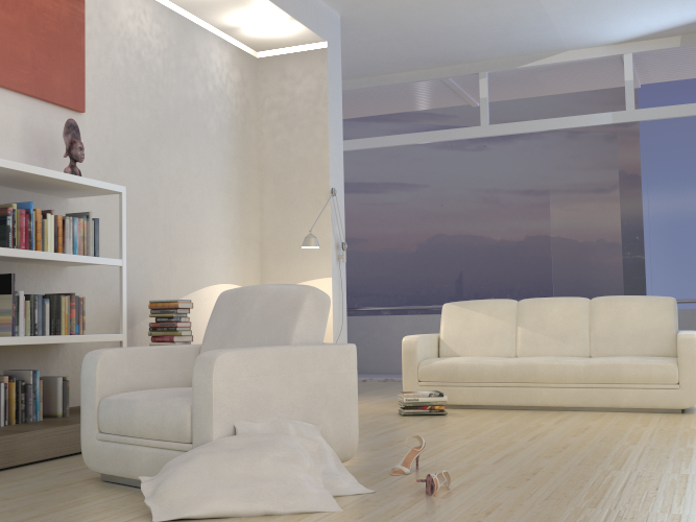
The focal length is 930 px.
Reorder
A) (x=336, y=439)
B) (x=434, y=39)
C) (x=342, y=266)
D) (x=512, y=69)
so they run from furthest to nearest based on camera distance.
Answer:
(x=512, y=69), (x=434, y=39), (x=342, y=266), (x=336, y=439)

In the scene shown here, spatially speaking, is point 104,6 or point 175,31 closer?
point 104,6

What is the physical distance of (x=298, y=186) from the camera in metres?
8.44

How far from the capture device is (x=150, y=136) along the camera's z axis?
6896 mm

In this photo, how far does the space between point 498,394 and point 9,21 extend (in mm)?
4335

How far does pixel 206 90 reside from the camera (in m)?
7.72

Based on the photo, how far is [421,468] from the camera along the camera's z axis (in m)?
4.28

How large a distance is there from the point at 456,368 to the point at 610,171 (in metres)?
3.82

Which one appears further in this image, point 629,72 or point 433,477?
point 629,72

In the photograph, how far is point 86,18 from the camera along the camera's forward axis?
20.4 feet

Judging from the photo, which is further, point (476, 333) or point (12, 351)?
point (476, 333)

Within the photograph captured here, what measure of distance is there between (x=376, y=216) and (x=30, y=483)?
11.6 metres

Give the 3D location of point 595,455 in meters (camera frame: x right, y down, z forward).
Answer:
(1.21, 0.96, 4.64)

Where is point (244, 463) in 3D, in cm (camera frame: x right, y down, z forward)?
(-37, 73, 333)

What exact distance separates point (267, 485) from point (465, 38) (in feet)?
23.6

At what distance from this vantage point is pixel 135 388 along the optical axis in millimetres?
4143

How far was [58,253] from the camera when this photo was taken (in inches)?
202

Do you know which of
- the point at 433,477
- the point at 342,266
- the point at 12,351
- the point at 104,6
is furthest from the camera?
the point at 342,266

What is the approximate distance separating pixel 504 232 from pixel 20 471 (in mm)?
12582

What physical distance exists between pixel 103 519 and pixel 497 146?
13.7 meters

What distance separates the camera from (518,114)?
16778 millimetres

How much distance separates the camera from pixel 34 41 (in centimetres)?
564

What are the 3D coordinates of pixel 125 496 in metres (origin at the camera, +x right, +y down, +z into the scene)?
(-0.88, 0.93, 3.62)
